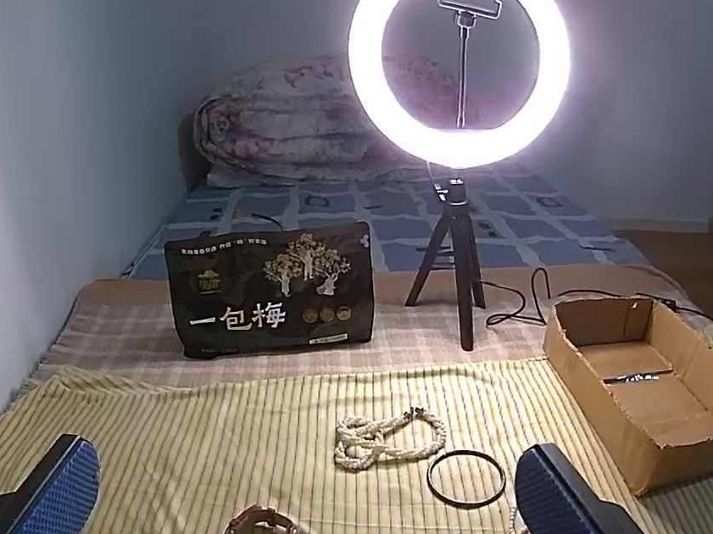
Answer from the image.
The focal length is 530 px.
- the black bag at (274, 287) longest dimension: 9.3 in
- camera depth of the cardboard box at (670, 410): 18.0 in
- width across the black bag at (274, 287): 5.7 in
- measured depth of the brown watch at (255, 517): 15.3 in
